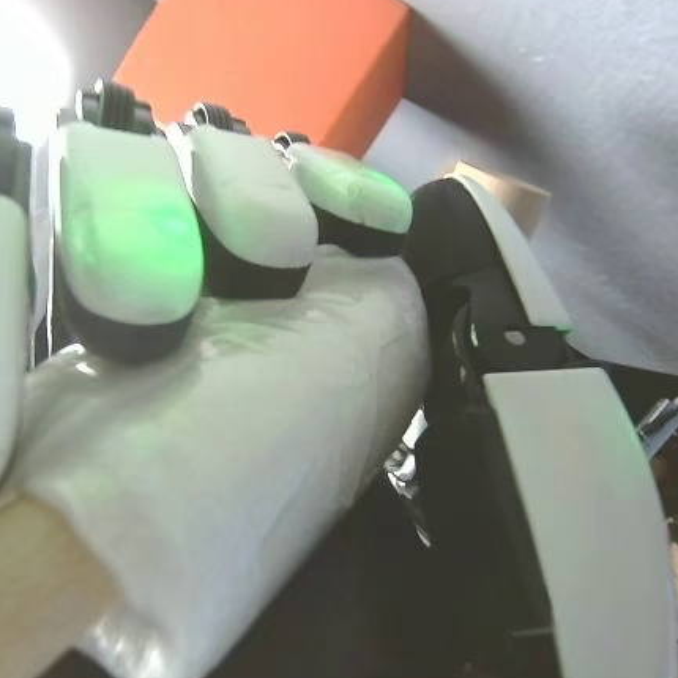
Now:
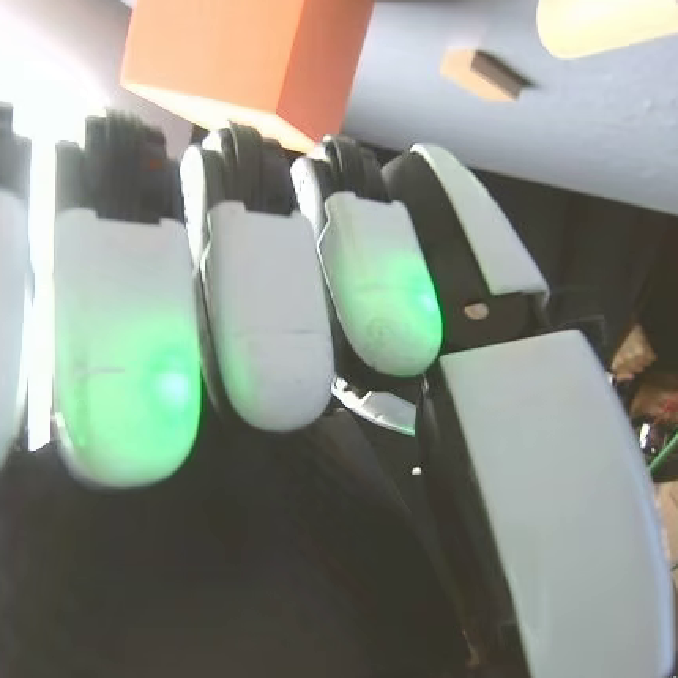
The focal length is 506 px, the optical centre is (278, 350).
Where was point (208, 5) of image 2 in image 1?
[231, 53]
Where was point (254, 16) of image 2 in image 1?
[280, 91]
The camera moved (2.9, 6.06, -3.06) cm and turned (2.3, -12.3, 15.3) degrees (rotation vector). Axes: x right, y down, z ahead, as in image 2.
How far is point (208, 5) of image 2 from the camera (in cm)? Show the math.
In image 1: (231, 53)
Lens distortion: too large to triangulate
Depth by eye ≈ 24.7 cm
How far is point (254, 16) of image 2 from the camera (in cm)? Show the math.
In image 1: (280, 91)
Lens distortion: too large to triangulate
Depth by eye ≈ 23.8 cm
